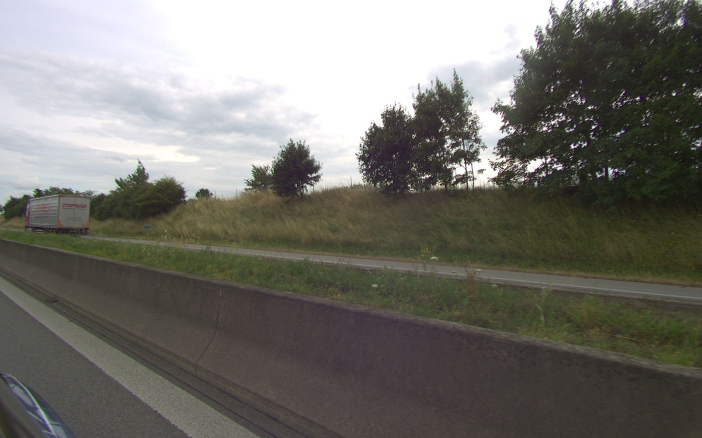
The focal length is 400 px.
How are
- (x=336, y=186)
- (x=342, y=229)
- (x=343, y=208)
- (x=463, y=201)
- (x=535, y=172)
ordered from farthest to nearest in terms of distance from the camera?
(x=336, y=186) > (x=343, y=208) > (x=342, y=229) > (x=463, y=201) > (x=535, y=172)

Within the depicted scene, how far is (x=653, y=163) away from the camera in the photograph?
16.2 m

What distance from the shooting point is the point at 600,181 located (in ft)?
61.0

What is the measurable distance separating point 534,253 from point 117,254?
645 inches

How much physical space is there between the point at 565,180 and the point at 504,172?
3.23m

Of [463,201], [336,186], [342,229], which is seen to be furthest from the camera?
[336,186]

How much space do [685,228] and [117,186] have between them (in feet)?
244

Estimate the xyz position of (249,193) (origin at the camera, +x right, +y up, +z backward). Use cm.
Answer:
(-1257, 310, -4949)

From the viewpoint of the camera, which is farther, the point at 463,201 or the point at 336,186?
the point at 336,186

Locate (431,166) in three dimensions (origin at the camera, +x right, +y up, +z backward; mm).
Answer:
(4914, 3089, -24051)

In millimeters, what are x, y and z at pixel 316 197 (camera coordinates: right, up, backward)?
(-3109, 1850, -35541)

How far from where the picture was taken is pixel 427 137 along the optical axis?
2586 centimetres

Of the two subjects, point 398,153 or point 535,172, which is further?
point 398,153

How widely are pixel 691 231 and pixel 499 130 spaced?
10.5 meters

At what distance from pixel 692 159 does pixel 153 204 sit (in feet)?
178

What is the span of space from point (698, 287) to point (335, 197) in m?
25.7

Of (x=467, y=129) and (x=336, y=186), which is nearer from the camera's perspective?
(x=467, y=129)

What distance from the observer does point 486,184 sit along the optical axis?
27815 millimetres

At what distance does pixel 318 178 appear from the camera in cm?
3612

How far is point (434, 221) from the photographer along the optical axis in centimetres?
2409

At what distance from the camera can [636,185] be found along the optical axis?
16890 mm

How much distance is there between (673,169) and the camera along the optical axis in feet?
51.4

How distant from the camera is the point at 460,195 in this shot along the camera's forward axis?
86.9ft
